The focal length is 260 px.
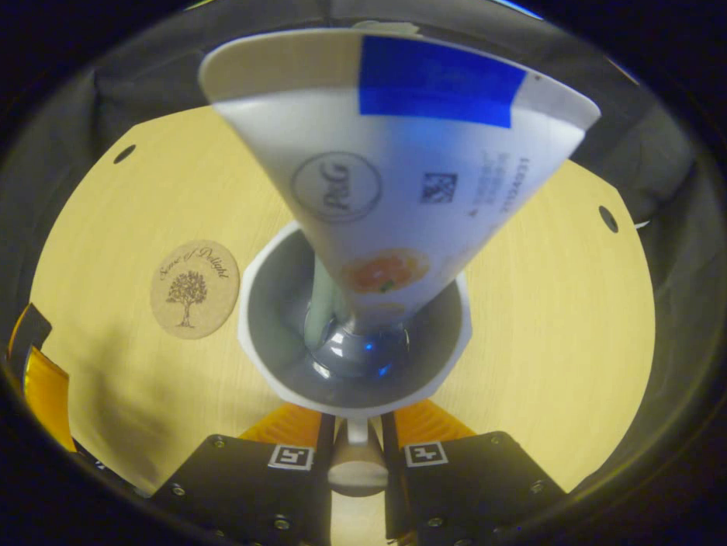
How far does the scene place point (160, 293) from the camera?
16.0cm

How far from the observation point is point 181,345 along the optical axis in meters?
0.151

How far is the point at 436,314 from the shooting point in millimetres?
94

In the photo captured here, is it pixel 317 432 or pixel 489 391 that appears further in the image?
pixel 489 391

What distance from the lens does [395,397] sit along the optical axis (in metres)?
0.073

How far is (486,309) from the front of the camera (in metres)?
0.175

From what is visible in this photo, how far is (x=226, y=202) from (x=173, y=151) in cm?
17.2

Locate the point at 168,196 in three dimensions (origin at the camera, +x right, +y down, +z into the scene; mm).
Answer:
(-208, -96, 195)

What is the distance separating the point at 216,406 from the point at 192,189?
0.230 meters

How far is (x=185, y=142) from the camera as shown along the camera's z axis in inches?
8.89

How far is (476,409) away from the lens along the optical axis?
0.485 ft

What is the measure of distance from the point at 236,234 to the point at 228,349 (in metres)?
0.104

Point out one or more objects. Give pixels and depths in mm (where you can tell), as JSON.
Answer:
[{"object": "round cork coaster", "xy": [194, 288], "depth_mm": 164}, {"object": "white cup", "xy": [261, 356], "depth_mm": 68}, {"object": "pale green toothbrush", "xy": [322, 302]}, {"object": "white toothpaste tube", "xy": [401, 170]}]

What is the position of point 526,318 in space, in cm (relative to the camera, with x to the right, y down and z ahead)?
(13.7, 4.2, 17.4)

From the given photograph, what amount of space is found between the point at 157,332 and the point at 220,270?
0.286ft

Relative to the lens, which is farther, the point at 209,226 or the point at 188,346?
the point at 209,226

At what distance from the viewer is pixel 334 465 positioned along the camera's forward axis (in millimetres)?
59
